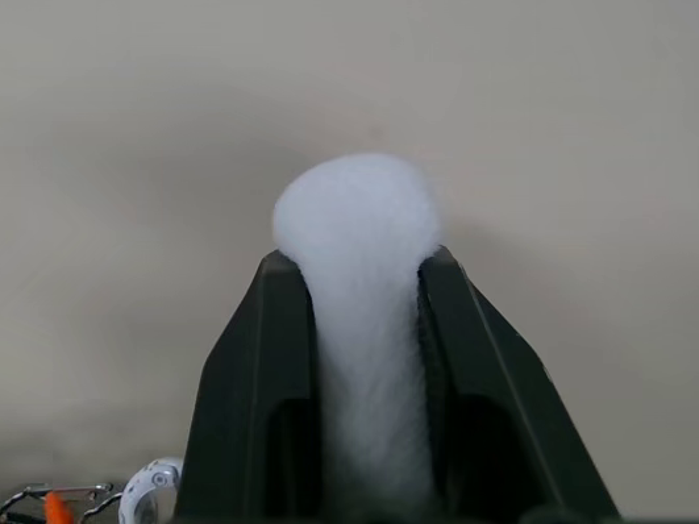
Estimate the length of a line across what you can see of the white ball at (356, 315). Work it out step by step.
Actual size ~ 5.1 cm
Edges: (356, 154), (356, 494)
Apparent size = 494 - 154 = 340 px
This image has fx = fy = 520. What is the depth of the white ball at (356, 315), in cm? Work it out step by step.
Distance from the camera = focal length * actual size / apparent size = 520 * 5.1 / 340 = 7.8 cm
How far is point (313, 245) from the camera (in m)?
0.077
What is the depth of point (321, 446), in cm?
6.3
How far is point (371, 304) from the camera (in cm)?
7.1
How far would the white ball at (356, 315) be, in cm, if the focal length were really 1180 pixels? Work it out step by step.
Distance from the camera = focal length * actual size / apparent size = 1180 * 5.1 / 340 = 17.7 cm
